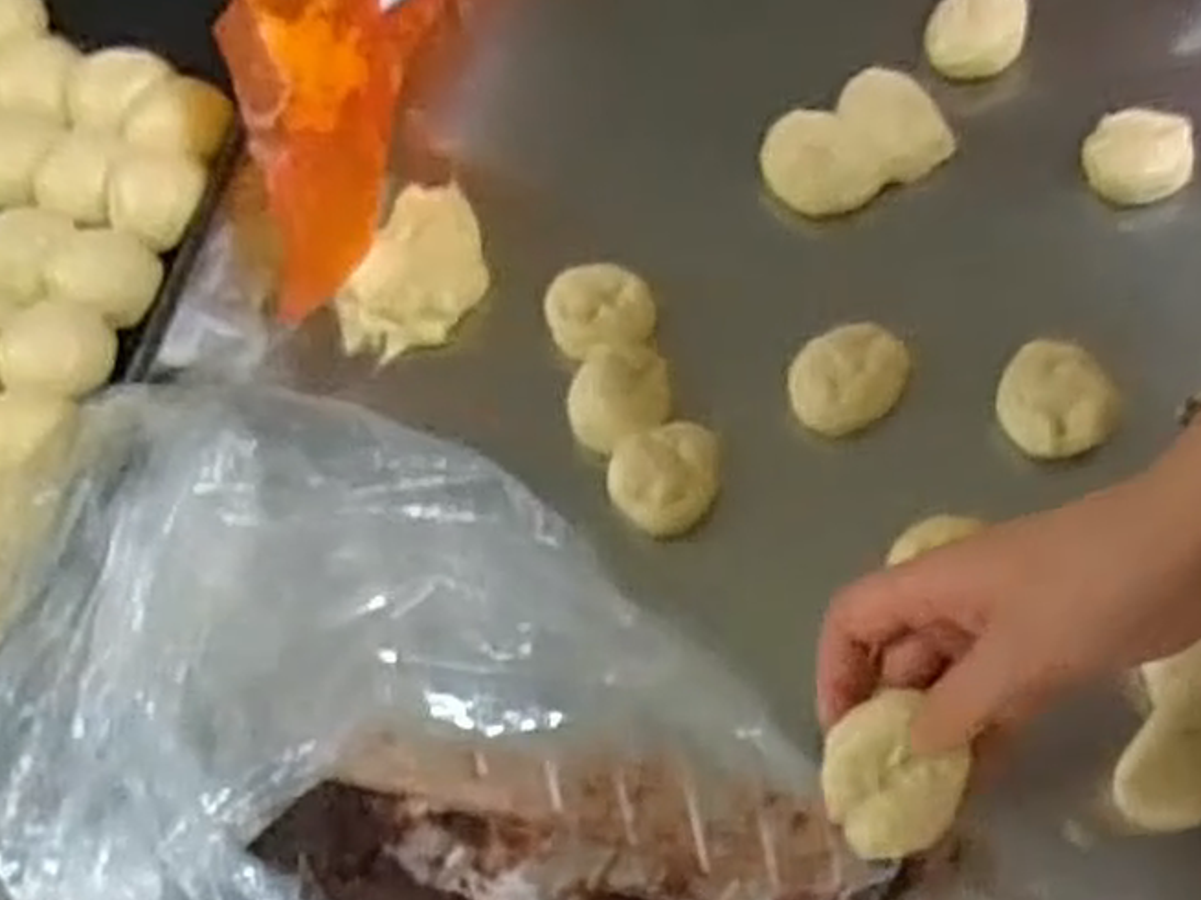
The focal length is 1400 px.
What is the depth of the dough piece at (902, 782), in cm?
48.4
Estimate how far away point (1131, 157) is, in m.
0.701
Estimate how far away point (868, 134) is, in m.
0.699
